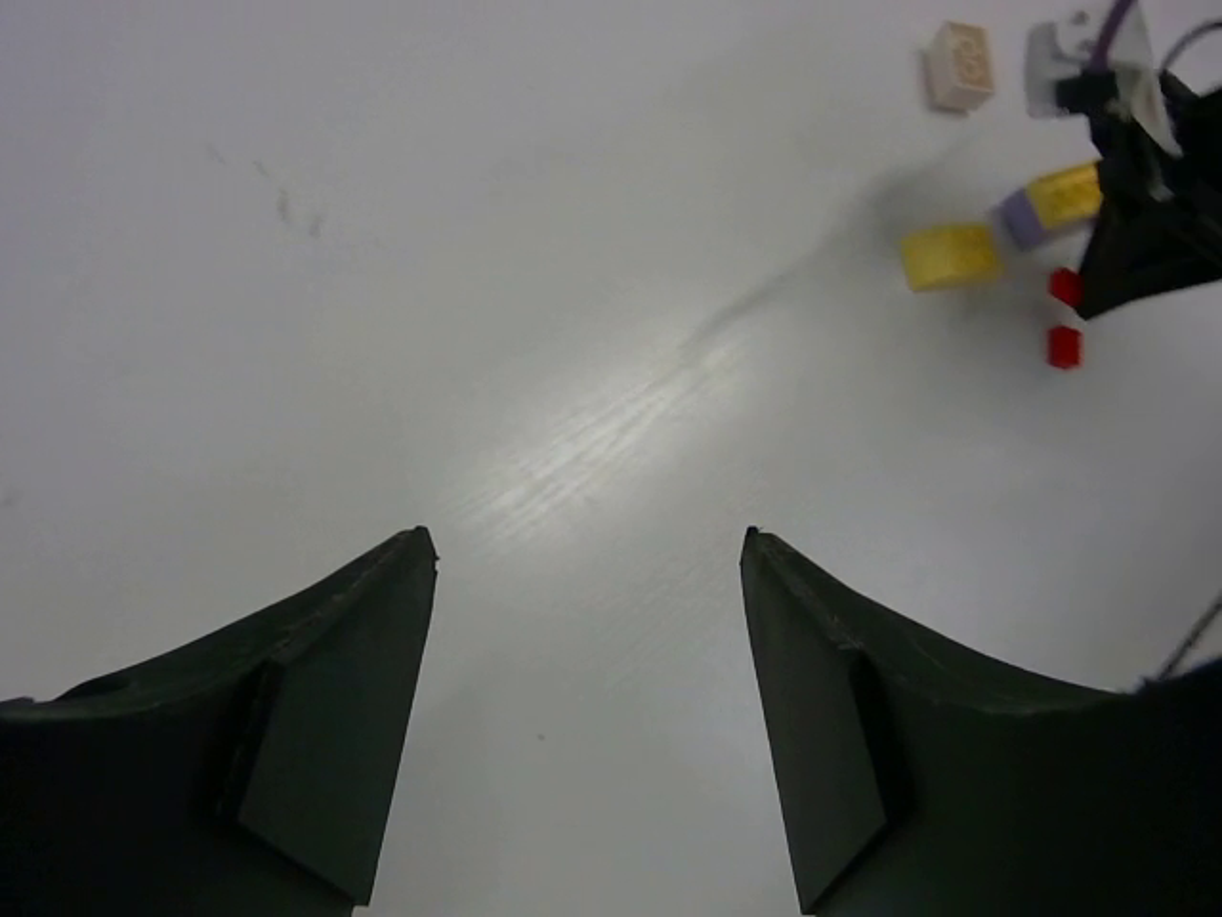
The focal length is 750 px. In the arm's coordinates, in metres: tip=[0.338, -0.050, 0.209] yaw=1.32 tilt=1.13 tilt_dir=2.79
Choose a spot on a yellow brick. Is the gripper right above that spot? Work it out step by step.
Yellow brick: at (944, 256)
Going straight down, the gripper lands at: (505, 607)
Offset right in the image ≈ 0.246 m
Offset up in the image ≈ 0.201 m
Image right, in the arm's axes = (cos(yaw), sin(yaw)) = (cos(1.32), sin(1.32)) = (0.248, 0.969)
Image up, in the arm's axes = (-sin(yaw), cos(yaw)) = (-0.969, 0.248)
Move = offset right · image right + offset up · image up = 0.246 · (0.248, 0.969) + 0.201 · (-0.969, 0.248) = (-0.134, 0.288) m
New position = tip + move = (0.338, -0.050) + (-0.134, 0.288) = (0.204, 0.238) m
Length of the move = √((-0.134)² + 0.288²) = 0.318 m
Lined up (within 0.02 m)? 0.318 ≥ 0.02, so no
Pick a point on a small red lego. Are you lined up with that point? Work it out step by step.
Small red lego: at (1062, 339)
Going straight down, the gripper lands at: (505, 607)
Offset right in the image ≈ 0.336 m
Offset up in the image ≈ 0.166 m
Image right, in the arm's axes = (cos(yaw), sin(yaw)) = (cos(1.32), sin(1.32)) = (0.248, 0.969)
Image up, in the arm's axes = (-sin(yaw), cos(yaw)) = (-0.969, 0.248)
Move = offset right · image right + offset up · image up = 0.336 · (0.248, 0.969) + 0.166 · (-0.969, 0.248) = (-0.078, 0.367) m
New position = tip + move = (0.338, -0.050) + (-0.078, 0.367) = (0.260, 0.317) m
Length of the move = √((-0.078)² + 0.367²) = 0.375 m
Lined up (within 0.02 m)? 0.375 ≥ 0.02, so no
